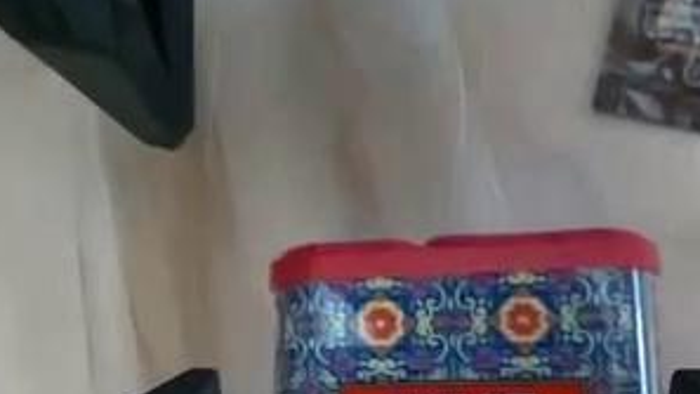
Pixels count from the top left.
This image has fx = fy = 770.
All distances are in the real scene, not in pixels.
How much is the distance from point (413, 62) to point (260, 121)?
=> ~39 mm
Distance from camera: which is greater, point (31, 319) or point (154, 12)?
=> point (31, 319)
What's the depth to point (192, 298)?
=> ~177 mm
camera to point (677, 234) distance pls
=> ~164 mm
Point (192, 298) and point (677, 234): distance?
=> ~110 mm
